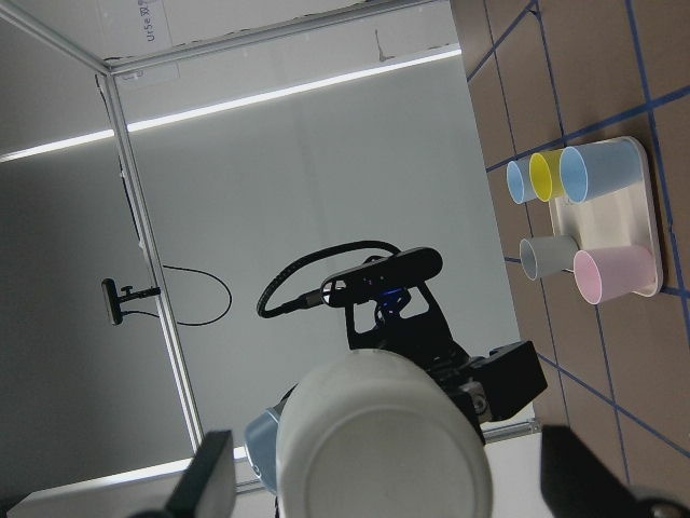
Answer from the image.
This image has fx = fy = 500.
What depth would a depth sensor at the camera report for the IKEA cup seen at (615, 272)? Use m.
0.653 m
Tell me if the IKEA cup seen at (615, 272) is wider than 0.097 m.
no
